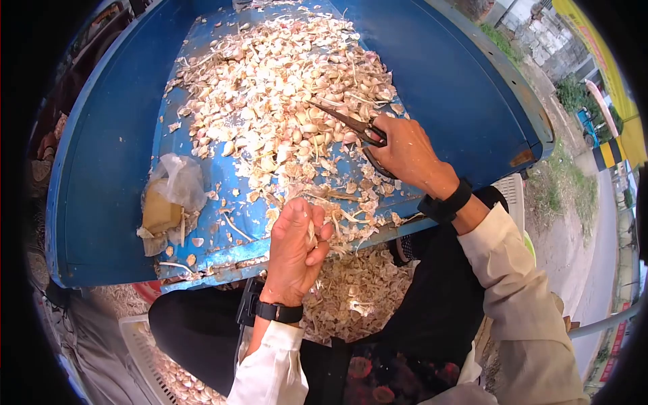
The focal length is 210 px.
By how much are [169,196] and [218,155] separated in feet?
0.45

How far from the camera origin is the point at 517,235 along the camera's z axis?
0.20 meters

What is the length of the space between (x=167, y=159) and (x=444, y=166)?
0.42 m

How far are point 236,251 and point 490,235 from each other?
1.229 feet

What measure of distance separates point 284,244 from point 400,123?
204 mm

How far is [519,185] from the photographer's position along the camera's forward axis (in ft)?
1.88

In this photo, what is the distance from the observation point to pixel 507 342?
150 mm

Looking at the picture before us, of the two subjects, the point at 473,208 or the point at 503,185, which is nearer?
the point at 473,208

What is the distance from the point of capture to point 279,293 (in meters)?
0.22

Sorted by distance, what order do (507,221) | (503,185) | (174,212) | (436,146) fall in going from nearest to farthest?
(507,221) → (174,212) → (436,146) → (503,185)

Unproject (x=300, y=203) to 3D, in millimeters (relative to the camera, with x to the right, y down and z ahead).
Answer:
(-40, -11, 224)

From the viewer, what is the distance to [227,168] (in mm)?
342

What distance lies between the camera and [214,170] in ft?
1.12

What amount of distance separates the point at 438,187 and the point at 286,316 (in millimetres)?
243

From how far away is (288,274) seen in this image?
8.83 inches

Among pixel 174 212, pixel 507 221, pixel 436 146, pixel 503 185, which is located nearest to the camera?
pixel 507 221

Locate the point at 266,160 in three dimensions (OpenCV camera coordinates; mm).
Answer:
(-121, -91, 332)

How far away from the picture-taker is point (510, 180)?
62.0 centimetres

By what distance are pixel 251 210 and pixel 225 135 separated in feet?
0.53

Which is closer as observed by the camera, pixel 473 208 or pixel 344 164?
pixel 473 208

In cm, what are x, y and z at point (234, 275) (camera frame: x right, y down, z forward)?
(-17.0, 10.3, 30.1)

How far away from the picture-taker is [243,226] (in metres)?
0.32

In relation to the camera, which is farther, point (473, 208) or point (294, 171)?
point (294, 171)
